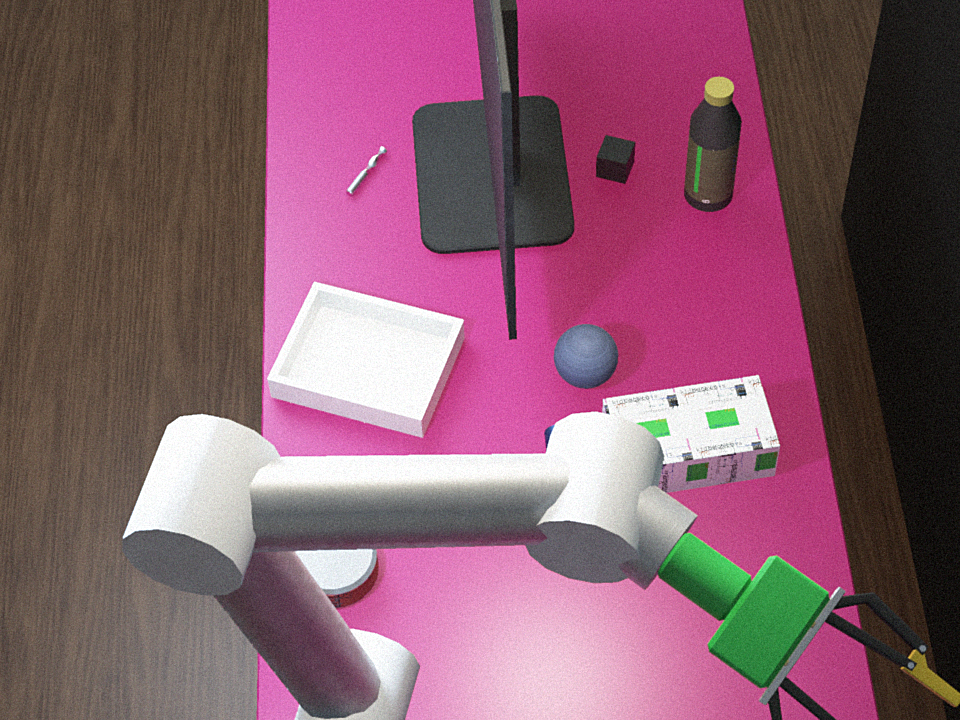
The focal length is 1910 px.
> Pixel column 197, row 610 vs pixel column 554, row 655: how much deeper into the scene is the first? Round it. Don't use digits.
eighty-one centimetres
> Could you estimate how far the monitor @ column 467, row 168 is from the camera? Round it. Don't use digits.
two hundred fifteen centimetres
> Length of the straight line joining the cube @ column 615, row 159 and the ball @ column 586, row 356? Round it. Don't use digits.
twenty-nine centimetres
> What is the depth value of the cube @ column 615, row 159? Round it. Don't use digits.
two hundred twelve centimetres
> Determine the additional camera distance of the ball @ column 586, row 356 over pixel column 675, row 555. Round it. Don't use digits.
fifty-three centimetres
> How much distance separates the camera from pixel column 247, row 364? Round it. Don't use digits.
two hundred eighty-six centimetres
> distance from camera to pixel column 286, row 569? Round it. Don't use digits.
one hundred forty centimetres
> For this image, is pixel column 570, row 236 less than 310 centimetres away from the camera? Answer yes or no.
yes
